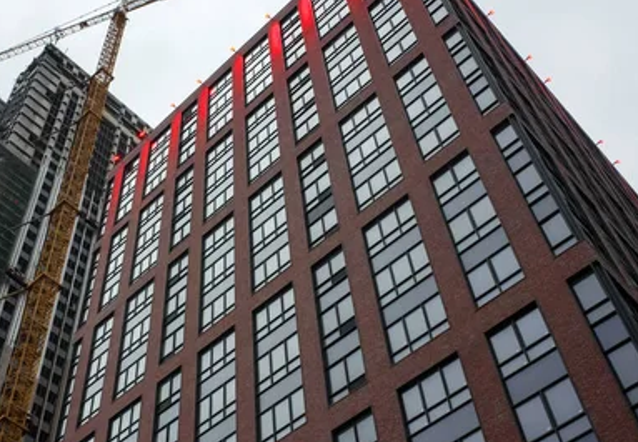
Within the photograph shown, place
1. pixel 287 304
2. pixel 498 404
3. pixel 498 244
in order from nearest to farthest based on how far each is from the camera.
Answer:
pixel 498 404, pixel 498 244, pixel 287 304

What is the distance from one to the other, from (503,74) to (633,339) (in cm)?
2580

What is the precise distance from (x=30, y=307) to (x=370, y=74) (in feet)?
130

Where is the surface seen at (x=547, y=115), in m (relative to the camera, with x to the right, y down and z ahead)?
(15.18, -6.99, 61.15)

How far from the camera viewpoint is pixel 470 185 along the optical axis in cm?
4322

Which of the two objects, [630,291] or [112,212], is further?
[112,212]

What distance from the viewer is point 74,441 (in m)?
56.1

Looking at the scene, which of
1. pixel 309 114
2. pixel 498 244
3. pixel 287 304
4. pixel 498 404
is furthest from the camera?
pixel 309 114

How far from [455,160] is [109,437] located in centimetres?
2639

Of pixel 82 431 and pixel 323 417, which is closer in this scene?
pixel 323 417

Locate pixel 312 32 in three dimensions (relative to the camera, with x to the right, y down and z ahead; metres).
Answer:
(-0.52, -14.13, 68.27)

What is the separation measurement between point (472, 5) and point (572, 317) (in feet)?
140

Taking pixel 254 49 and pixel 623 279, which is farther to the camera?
pixel 254 49

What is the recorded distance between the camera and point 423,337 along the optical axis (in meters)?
38.8

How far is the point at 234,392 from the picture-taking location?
4703 cm

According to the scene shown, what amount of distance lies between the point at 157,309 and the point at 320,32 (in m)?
24.1

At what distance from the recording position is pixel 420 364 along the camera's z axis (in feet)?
123

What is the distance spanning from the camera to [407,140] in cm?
4893

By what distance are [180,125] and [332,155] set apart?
29.0 m

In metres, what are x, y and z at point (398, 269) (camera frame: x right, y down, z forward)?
(3.78, 2.29, 43.00)

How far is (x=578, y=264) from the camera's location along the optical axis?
3536 centimetres

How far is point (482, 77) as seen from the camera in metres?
48.7

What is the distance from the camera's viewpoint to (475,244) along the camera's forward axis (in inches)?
1587
